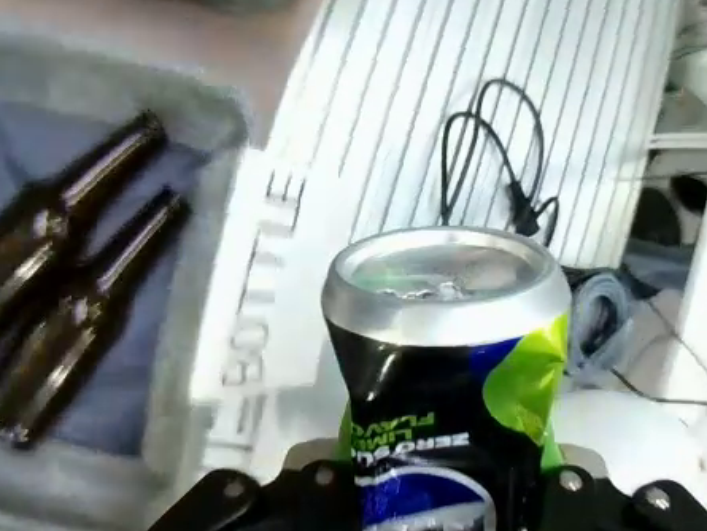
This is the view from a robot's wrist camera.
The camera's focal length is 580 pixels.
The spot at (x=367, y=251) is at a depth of 0.130 m.
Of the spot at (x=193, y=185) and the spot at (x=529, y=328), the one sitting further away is the spot at (x=193, y=185).
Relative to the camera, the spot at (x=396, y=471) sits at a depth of 0.105 m.
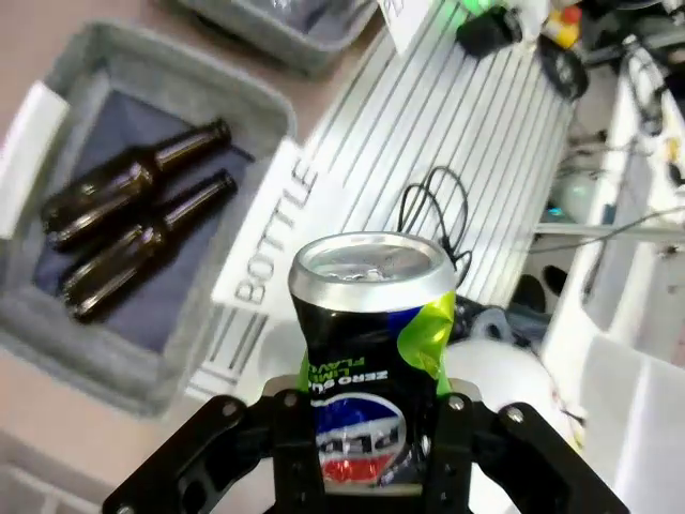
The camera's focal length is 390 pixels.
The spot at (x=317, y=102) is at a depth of 0.446 m.
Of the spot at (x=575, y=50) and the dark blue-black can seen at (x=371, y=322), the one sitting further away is the spot at (x=575, y=50).
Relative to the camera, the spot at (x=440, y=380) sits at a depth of 0.109 m.
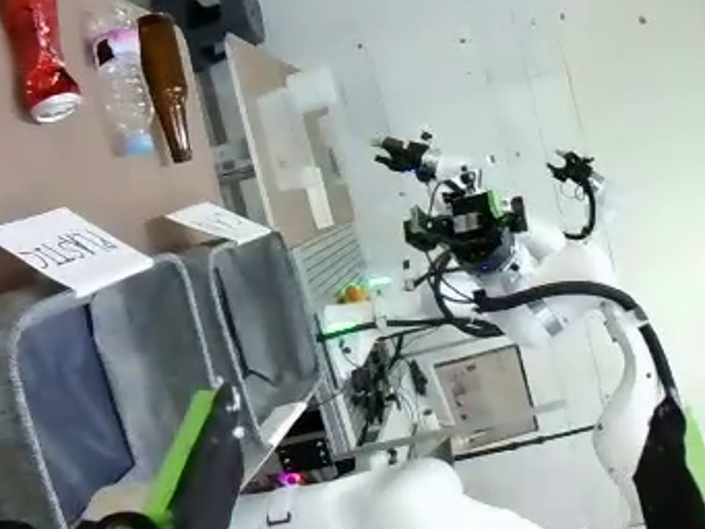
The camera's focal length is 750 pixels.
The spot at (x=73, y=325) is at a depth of 0.641 m.
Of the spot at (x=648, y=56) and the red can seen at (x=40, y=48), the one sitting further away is the spot at (x=648, y=56).
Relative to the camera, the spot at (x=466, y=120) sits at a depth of 2.806 m.
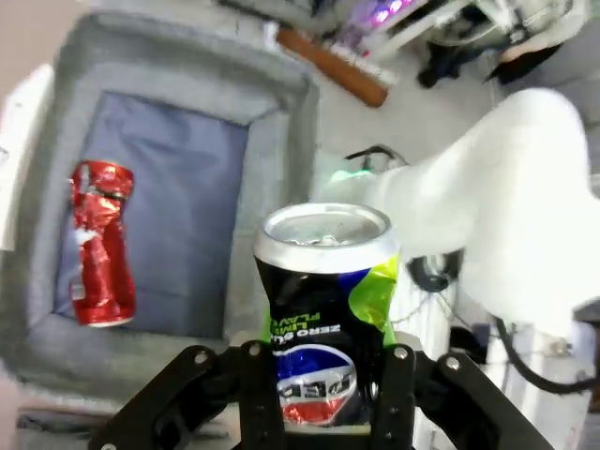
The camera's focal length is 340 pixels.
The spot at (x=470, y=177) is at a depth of 0.232 m.
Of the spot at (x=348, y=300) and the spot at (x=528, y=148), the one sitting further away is the spot at (x=528, y=148).
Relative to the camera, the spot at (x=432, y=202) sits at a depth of 0.259 m.
